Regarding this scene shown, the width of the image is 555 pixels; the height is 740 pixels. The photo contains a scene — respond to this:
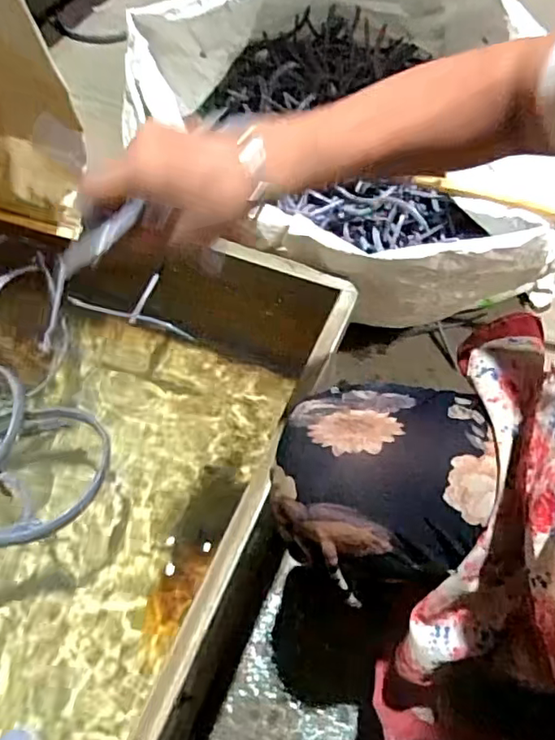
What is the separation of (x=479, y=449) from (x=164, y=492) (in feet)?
1.62

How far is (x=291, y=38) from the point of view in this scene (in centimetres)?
96.3

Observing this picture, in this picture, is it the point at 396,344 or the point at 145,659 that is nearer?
the point at 145,659

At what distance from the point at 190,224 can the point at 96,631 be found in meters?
0.53

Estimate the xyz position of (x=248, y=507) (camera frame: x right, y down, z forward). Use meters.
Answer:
(-0.021, 0.123, 0.542)

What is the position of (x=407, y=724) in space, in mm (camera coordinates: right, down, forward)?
(111, 286, 485)

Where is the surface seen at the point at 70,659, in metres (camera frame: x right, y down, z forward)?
(-0.218, 0.311, 0.679)

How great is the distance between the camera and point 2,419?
0.70 m

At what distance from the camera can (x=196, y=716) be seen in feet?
2.31

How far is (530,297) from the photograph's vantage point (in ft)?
3.12

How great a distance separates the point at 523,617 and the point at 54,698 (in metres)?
0.51

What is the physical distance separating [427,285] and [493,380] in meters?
0.31

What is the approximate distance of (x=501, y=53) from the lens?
34.4cm

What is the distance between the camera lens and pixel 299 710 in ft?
2.29

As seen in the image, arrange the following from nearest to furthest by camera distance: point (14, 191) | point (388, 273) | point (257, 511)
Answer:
1. point (257, 511)
2. point (388, 273)
3. point (14, 191)

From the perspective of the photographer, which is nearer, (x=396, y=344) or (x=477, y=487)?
(x=477, y=487)

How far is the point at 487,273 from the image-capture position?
2.239 ft

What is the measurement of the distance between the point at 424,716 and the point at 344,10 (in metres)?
0.98

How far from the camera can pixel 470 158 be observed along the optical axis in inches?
14.98

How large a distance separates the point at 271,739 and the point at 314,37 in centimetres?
102.1

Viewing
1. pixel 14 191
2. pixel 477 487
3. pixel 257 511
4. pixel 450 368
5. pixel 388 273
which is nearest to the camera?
pixel 477 487

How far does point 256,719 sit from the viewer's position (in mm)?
697

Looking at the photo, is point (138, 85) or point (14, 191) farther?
point (14, 191)
